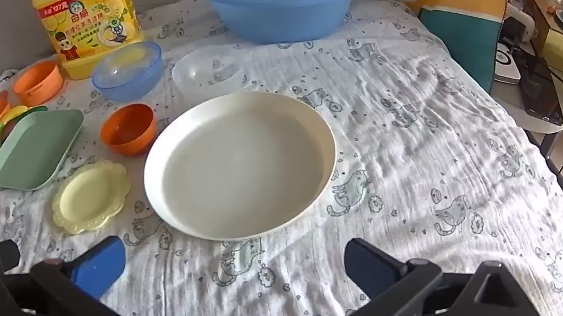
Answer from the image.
> Is the width of the large white plate at (x=242, y=164) smaller than 0.09 meters?
(a) No
(b) Yes
a
> In the frame, is the large white plate at (x=242, y=164) to the right or to the left of the small yellow scalloped plate at (x=94, y=193)?
(a) left
(b) right
b
> Horizontal direction for moving the large white plate at (x=242, y=164) to the yellow detergent jug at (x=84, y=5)? (left/right)
(a) right
(b) left
b
